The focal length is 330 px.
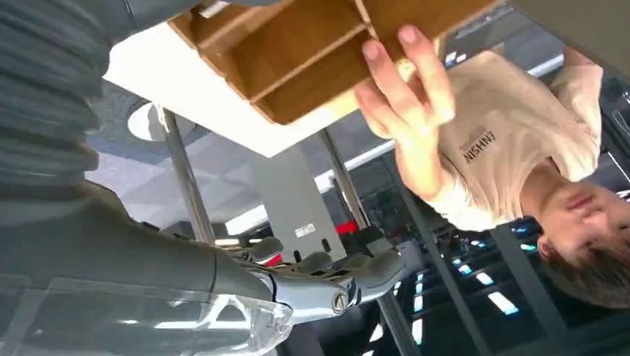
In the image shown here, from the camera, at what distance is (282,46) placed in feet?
0.781

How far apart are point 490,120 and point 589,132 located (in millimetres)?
230

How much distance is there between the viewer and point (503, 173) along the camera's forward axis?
727mm

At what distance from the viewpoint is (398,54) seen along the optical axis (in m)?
0.240

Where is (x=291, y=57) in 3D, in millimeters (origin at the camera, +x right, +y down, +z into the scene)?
(-17, -87, 234)

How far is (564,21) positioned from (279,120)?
24.4 cm

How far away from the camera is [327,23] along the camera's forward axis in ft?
0.738

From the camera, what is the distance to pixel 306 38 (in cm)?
23.1

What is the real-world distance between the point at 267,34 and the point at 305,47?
0.036m

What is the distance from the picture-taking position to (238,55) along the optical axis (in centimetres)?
25.4

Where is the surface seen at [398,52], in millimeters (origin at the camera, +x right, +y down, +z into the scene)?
(61, -93, 239)

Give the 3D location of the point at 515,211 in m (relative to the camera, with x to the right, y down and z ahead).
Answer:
(0.457, 0.076, 0.734)

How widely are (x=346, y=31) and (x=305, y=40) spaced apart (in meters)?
0.031

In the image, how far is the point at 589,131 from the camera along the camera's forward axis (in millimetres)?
738

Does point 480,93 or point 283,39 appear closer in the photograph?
point 283,39

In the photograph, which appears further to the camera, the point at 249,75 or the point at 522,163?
the point at 522,163

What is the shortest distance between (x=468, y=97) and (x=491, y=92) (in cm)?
5.1

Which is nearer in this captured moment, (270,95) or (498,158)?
(270,95)

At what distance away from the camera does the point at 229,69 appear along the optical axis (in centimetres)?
24.0

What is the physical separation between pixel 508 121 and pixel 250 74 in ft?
2.262

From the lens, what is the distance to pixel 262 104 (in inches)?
10.36
